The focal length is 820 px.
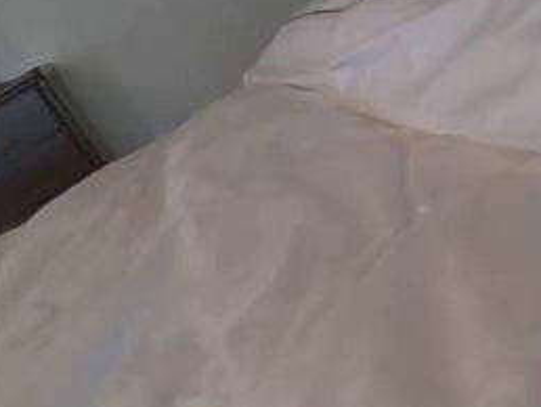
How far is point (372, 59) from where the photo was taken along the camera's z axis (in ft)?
2.766

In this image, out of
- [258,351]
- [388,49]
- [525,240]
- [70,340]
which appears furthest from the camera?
[388,49]

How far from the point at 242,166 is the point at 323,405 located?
1.573 feet

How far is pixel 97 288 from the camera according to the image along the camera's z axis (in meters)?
0.781

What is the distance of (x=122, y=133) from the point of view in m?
3.490

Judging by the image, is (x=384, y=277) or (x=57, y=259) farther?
(x=57, y=259)

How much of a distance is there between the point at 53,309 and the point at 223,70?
2.798m

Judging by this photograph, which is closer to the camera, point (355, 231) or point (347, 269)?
point (347, 269)

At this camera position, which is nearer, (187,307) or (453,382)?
(453,382)

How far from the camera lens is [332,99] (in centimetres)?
99.5

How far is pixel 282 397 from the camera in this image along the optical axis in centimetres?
40.2

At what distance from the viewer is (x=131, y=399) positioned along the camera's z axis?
528 mm

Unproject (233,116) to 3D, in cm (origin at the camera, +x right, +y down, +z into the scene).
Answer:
(-4.8, -11.8, 115.1)

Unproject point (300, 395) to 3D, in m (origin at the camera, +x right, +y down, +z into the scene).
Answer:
(0.015, 0.093, 0.394)

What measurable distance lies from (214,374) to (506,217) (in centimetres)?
18.9

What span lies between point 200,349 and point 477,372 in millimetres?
241

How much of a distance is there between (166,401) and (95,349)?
160 mm

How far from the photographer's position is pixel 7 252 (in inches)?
49.18

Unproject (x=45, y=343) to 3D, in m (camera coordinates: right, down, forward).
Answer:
(-0.190, 0.120, 0.710)

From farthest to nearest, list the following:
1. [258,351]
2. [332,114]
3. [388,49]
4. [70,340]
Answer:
[332,114], [388,49], [70,340], [258,351]

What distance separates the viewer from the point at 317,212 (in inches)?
24.58

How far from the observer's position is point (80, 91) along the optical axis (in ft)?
11.271

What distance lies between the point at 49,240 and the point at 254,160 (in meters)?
0.430
